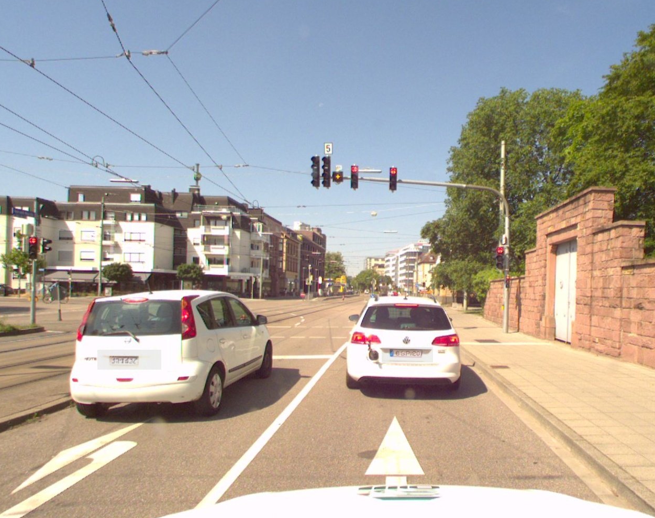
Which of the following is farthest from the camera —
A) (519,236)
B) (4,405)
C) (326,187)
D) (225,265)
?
(225,265)

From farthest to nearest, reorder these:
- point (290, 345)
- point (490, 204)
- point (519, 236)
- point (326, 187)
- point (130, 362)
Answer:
point (490, 204) > point (519, 236) > point (326, 187) > point (290, 345) > point (130, 362)

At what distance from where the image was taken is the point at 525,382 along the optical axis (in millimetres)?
7371

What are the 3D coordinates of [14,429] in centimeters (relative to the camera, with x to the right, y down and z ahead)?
(-346, 191, 610)

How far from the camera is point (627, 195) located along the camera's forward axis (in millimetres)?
16009

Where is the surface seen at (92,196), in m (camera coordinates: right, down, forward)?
(-32.61, -8.37, 77.60)

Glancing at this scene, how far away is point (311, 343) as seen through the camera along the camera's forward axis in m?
14.5

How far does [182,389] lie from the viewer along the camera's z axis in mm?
5995

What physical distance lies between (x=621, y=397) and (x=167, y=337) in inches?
226

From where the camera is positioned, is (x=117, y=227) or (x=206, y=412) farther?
(x=117, y=227)

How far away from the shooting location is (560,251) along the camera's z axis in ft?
47.5

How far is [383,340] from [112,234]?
239 feet

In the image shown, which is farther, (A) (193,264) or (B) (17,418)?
(A) (193,264)

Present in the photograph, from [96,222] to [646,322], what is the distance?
74776mm

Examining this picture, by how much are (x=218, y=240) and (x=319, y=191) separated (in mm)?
61127

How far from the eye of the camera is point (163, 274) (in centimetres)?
7591

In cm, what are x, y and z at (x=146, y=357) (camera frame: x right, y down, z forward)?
(-207, 116, 621)

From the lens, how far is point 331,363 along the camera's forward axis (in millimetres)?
10438

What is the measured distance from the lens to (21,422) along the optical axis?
6.33m

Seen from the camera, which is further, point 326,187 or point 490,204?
point 490,204

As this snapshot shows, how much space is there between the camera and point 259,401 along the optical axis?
7041mm

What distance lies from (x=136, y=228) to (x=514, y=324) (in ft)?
209

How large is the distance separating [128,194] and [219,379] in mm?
76082
